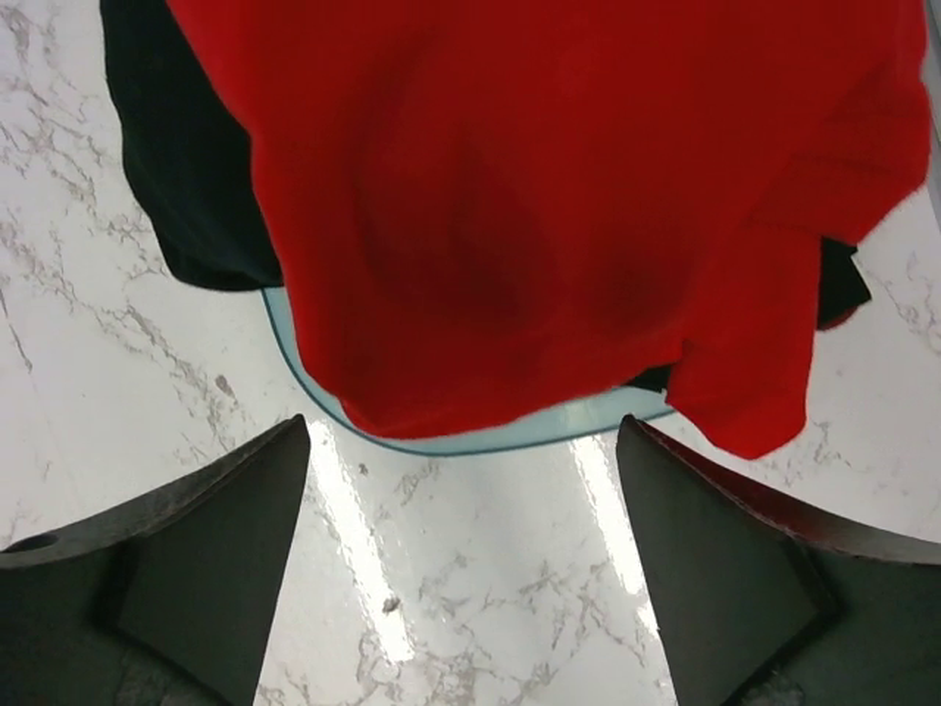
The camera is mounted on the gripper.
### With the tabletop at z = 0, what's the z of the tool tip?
7.0 inches

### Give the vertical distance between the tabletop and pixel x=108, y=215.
0.0 inches

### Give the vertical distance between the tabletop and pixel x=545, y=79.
8.0 inches

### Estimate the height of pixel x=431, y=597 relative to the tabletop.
0.0 inches

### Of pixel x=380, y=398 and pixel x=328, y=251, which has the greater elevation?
pixel x=328, y=251

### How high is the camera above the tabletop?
12.8 inches

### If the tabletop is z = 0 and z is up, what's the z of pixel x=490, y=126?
8.0 inches

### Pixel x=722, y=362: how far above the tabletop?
5.0 inches

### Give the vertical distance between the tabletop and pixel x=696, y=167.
7.8 inches

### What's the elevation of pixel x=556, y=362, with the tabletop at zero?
6.5 inches

